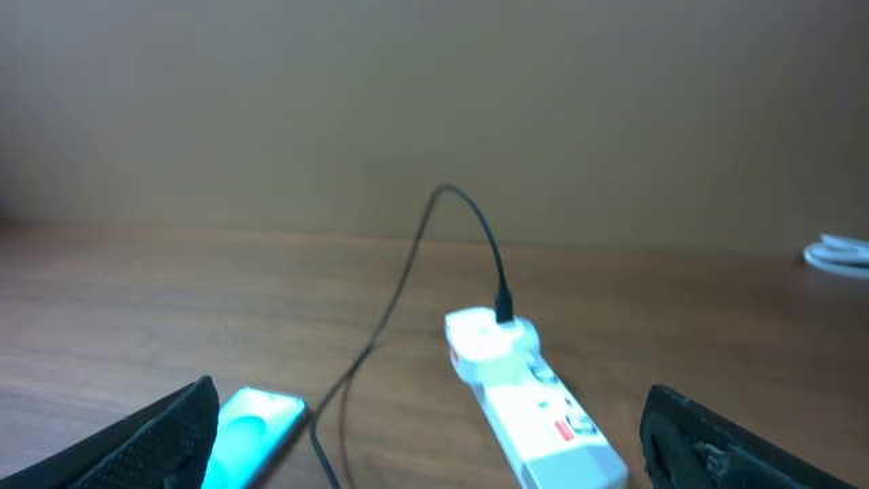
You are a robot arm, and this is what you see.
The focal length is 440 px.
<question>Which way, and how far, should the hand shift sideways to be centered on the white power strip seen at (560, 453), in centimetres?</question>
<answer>right: 8.3 cm</answer>
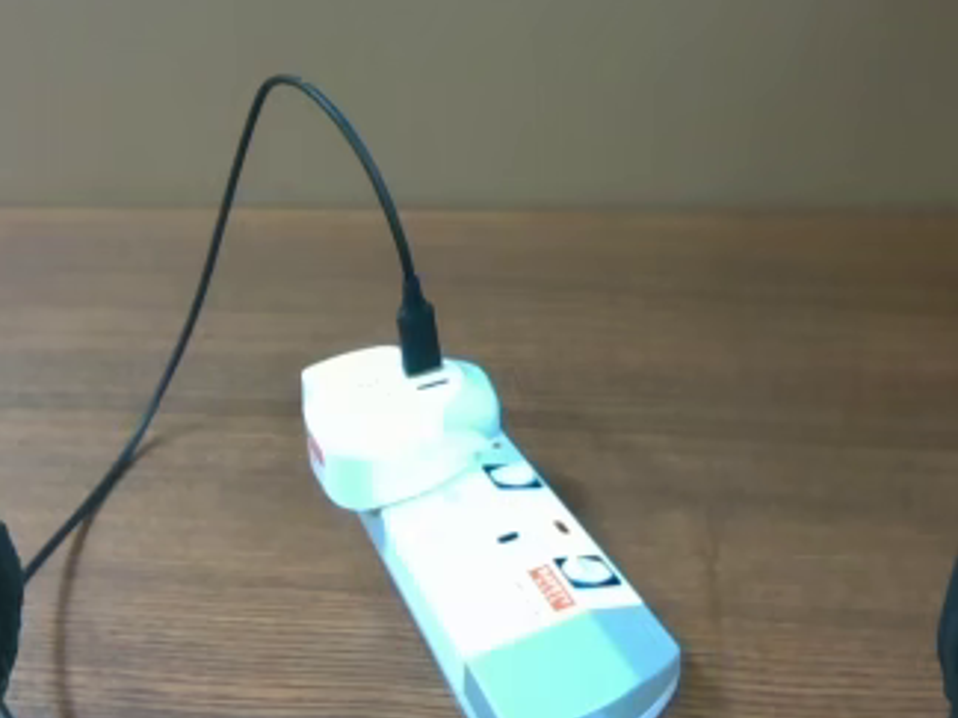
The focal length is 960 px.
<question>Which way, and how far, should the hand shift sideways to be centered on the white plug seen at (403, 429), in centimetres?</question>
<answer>left: 2.9 cm</answer>
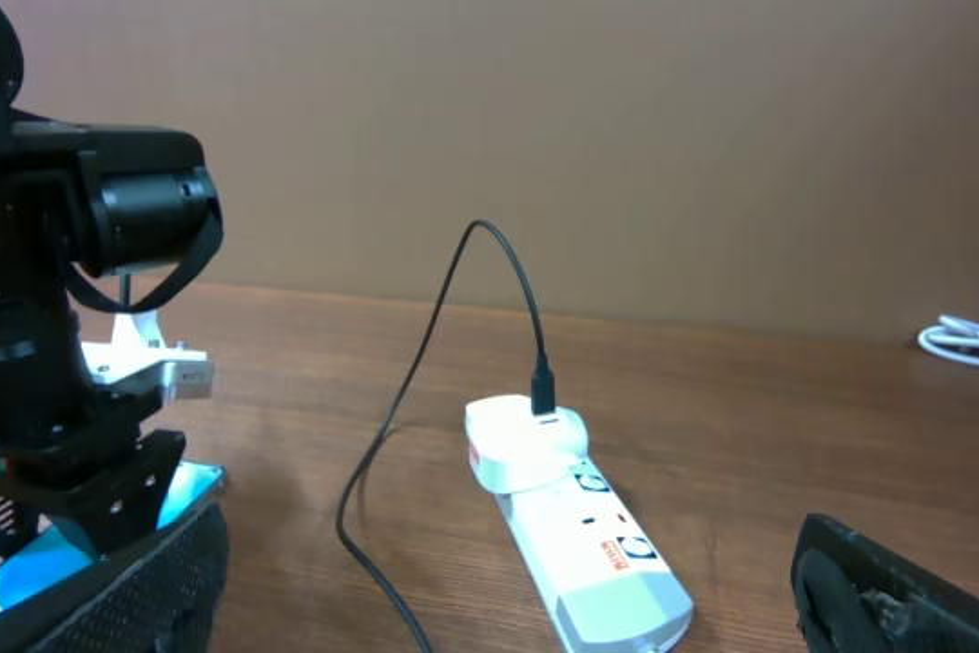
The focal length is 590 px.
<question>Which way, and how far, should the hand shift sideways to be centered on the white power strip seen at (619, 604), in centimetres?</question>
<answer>right: 5.0 cm</answer>
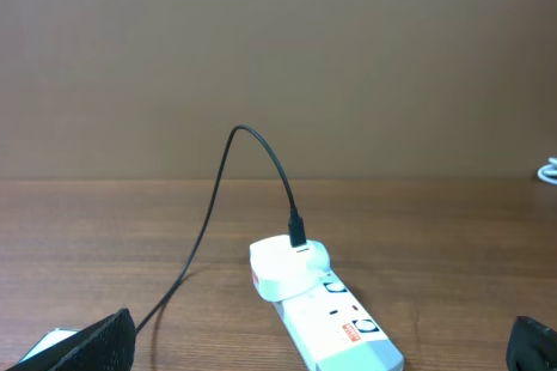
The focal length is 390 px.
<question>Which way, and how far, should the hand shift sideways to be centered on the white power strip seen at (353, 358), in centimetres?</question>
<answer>right: 2.3 cm</answer>
